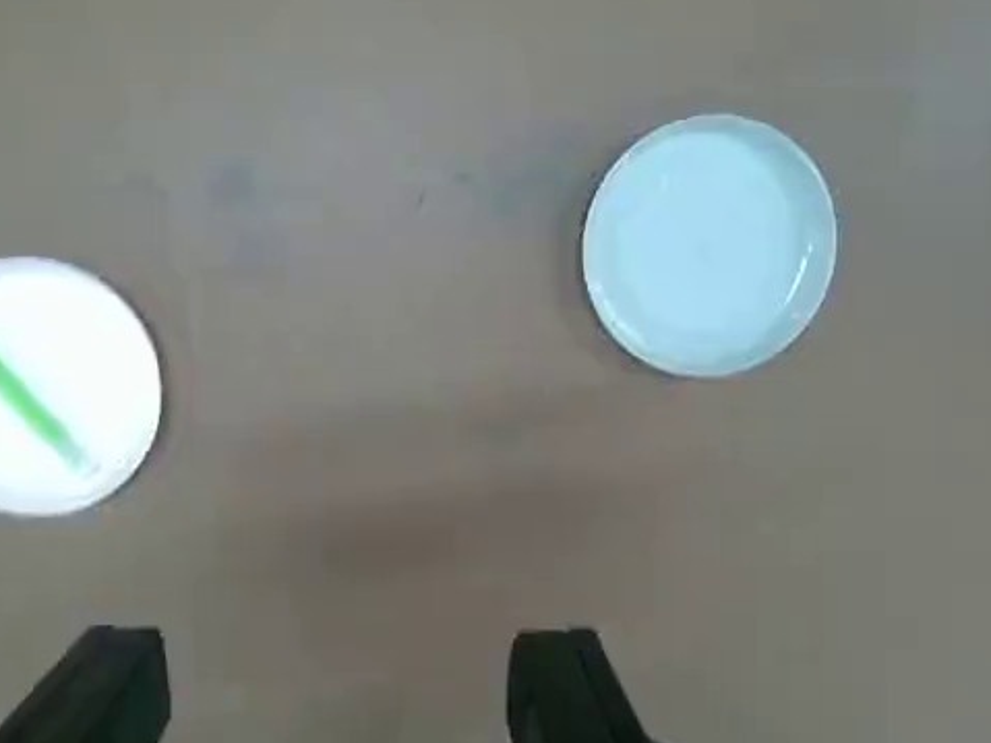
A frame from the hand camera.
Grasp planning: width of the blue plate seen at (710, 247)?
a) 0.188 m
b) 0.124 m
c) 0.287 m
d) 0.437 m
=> a)
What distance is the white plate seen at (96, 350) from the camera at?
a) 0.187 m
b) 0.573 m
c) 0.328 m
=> b)
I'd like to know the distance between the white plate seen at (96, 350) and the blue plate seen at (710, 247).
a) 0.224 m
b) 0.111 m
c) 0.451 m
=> c)
